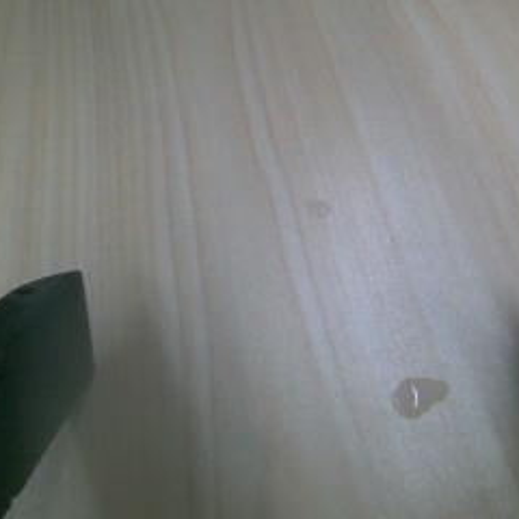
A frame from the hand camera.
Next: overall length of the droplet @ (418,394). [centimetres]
1.0 centimetres.
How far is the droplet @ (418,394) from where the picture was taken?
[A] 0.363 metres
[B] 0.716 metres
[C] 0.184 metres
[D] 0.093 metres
D
